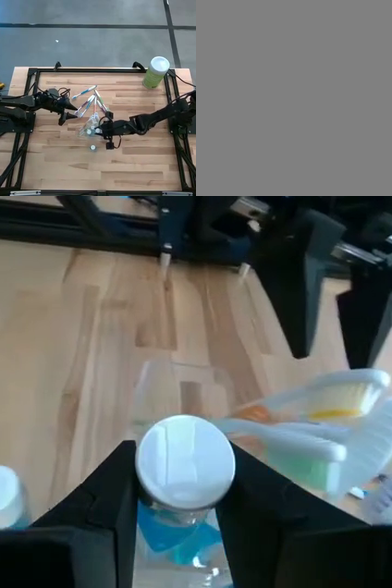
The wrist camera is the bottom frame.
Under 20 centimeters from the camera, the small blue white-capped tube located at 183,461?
yes
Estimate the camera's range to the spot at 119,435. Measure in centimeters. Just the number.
27.6
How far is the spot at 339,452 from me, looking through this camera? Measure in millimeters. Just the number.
115
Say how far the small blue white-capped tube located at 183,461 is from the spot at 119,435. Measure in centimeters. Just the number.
20.5
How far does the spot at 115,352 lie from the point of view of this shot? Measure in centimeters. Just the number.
33.4
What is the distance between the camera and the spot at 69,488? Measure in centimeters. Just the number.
23.8
